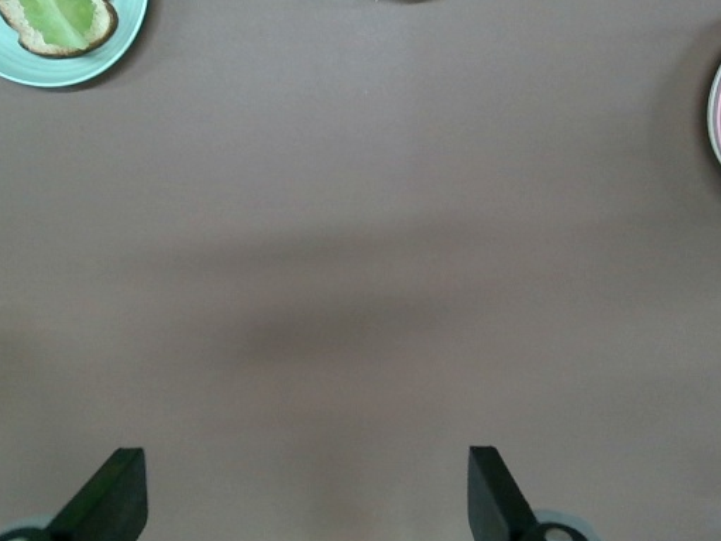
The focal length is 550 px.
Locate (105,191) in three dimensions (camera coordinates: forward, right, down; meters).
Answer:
(0.539, -0.258, -0.080)

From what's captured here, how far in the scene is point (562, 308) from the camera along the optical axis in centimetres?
60.6

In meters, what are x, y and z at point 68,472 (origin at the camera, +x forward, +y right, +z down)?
(0.622, -0.336, 0.232)

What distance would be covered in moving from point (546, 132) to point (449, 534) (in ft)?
1.591

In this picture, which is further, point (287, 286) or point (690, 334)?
point (690, 334)

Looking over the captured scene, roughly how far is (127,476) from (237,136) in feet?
1.448

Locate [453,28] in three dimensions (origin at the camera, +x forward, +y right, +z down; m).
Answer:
(0.520, 0.090, -0.233)

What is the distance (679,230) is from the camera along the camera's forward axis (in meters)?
0.592

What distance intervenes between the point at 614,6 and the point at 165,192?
0.477 metres

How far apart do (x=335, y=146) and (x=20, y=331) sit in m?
0.389

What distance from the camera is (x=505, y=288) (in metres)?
0.596

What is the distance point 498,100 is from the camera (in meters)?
0.542

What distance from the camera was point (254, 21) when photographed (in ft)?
1.662

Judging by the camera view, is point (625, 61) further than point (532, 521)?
Yes

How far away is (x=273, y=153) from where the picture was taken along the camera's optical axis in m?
0.540

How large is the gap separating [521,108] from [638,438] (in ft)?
1.353

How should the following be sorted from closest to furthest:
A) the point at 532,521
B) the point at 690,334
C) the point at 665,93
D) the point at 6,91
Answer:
the point at 532,521 → the point at 6,91 → the point at 665,93 → the point at 690,334

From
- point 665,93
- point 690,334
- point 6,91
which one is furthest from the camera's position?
point 690,334

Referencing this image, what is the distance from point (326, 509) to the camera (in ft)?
2.157

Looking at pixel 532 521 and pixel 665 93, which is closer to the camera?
pixel 532 521

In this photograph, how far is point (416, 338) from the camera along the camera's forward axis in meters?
0.604

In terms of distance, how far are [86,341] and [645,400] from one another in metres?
0.632

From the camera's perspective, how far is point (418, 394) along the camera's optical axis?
624 millimetres
